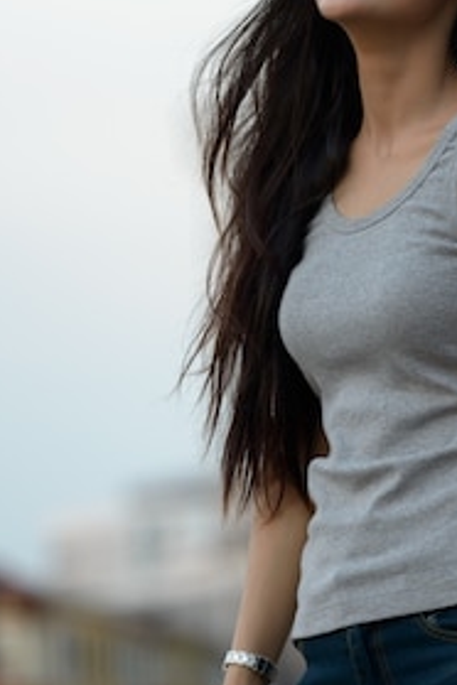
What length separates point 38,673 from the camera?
1398 inches

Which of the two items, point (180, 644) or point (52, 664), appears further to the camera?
point (180, 644)

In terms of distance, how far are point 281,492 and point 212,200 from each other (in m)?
0.42

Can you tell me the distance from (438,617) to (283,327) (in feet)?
1.34

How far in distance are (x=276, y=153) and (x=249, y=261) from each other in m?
0.16

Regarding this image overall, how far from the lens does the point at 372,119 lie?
3.09 metres

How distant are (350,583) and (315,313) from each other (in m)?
0.29

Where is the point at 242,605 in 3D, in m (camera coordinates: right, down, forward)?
(0.02, 0.29, 3.10)

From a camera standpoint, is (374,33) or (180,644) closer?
(374,33)

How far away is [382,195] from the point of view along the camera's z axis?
3006 mm

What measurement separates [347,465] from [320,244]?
283 millimetres

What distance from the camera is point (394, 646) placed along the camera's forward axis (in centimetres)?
278

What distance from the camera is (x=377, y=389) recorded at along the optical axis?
9.41ft

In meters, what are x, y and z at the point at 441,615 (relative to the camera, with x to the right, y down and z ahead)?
(0.21, 0.27, 2.75)

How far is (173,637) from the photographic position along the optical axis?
144ft

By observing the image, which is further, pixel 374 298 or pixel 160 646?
pixel 160 646

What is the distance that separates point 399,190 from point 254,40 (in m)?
0.43

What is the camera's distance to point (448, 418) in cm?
282

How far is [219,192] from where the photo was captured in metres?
3.37

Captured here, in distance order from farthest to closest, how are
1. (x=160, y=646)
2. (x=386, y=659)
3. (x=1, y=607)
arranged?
(x=160, y=646), (x=1, y=607), (x=386, y=659)

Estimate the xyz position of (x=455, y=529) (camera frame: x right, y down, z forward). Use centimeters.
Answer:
(23, 19, 277)

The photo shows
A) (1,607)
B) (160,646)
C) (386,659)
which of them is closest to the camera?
(386,659)

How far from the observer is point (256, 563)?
10.2 ft
